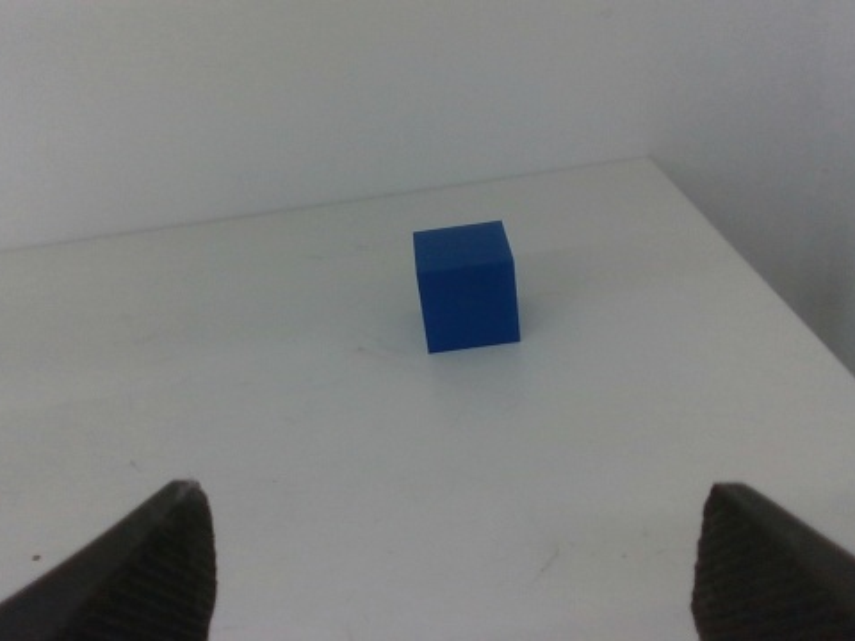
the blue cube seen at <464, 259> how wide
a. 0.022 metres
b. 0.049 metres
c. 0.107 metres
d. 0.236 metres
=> b
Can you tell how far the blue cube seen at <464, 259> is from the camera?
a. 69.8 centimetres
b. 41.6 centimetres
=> b
